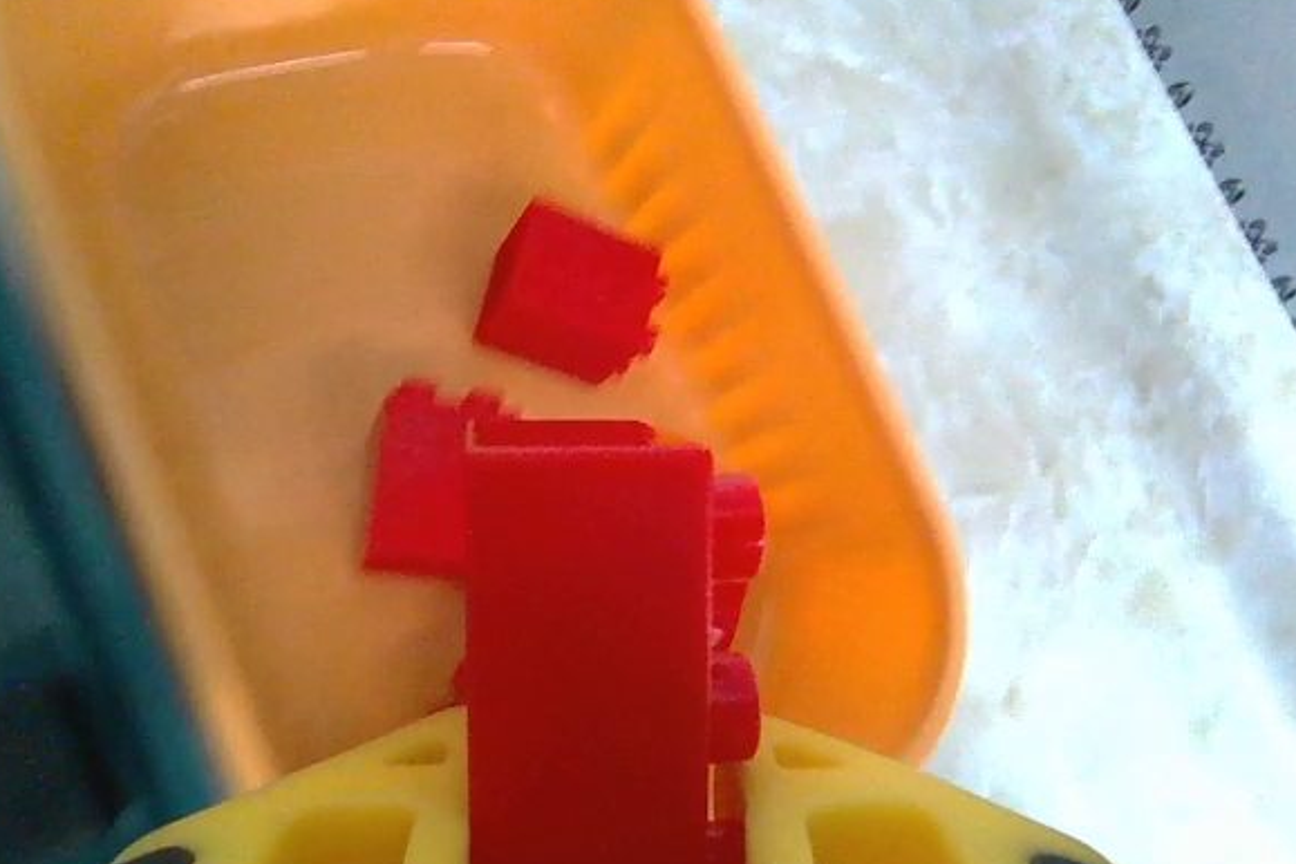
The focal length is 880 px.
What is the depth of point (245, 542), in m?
0.210
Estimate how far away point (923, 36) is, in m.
0.356
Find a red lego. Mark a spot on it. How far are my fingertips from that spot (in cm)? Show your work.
Where the fingertips would meet: pixel (608, 760), depth ≈ 9.4 cm
Red lego: pixel (574, 292), depth ≈ 22.6 cm
Forward = object depth - fingertip depth = 22.6 - 9.4 = 13.2 cm
Right of the fingertips ≈ -0.8 cm
Down from the fingertips ≈ -7.2 cm
Total distance = sqrt(forward^2 + right^2 + down^2) = sqrt(13.2^2 + (-0.8)^2 + (-7.2)^2) = 15.1 cm
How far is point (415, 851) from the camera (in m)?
0.064
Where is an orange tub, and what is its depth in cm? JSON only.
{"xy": [280, 113], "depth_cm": 23.9}
